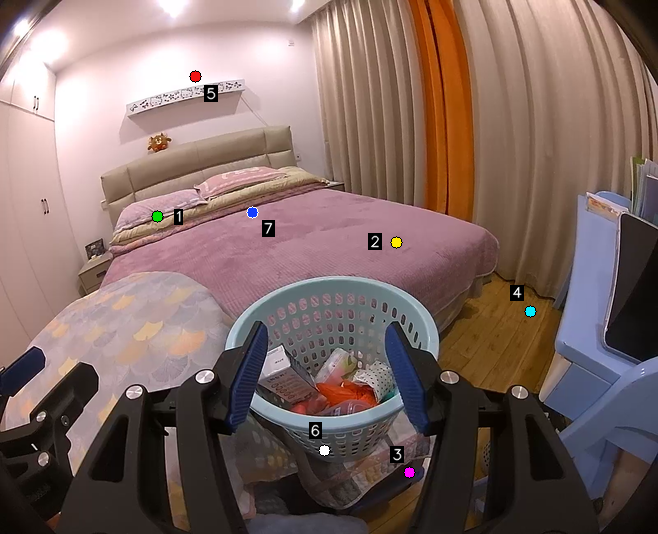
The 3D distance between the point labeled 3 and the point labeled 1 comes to 6.1 ft.
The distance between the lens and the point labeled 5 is 5.4 ft.
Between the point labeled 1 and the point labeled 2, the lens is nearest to the point labeled 2.
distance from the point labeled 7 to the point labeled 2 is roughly 3.4 ft
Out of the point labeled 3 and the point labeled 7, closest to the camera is the point labeled 3.
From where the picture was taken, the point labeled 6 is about 1.0 ft away.
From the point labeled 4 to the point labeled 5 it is 10.8 ft.
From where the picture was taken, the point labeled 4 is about 3.8 ft away.
